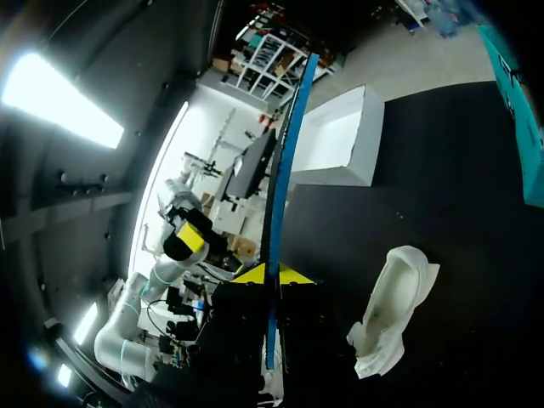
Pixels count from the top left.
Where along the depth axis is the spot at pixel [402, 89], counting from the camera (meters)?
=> Estimated at 1.15 meters.
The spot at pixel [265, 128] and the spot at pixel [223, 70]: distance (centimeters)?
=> 216 centimeters or so.
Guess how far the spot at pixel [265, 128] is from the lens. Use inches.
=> It's about 193 inches away.
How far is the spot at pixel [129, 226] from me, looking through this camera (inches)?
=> Close to 143 inches.
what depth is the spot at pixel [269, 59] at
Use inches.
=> It's roughly 110 inches from the lens.
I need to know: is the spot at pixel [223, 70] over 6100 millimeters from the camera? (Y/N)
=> N
